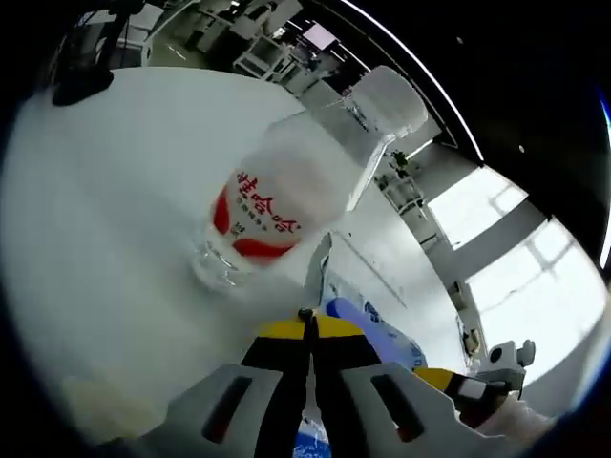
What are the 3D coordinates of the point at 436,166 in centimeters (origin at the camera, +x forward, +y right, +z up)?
(469.0, 351.4, 168.5)

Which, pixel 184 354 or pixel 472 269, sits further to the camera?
pixel 472 269

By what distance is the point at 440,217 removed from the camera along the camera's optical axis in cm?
343.1

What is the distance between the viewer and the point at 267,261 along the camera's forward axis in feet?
0.339

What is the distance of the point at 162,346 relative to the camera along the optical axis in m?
0.085

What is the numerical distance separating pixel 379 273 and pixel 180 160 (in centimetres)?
38.4

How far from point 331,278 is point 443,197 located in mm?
4597

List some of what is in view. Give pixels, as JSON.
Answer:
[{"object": "table", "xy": [104, 191]}]

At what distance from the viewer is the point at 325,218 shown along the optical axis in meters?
0.085

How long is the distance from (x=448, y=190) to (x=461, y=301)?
9.677 feet

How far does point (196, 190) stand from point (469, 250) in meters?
3.356

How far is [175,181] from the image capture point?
0.159 metres

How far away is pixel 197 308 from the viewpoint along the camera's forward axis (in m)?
0.121

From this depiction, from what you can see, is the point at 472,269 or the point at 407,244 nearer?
the point at 407,244

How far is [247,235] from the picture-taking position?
9.1 centimetres

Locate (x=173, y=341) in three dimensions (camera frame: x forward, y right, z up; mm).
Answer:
(94, -91, -76)

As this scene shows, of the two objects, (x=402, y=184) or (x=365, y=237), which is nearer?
(x=365, y=237)

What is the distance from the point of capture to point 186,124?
0.206 m
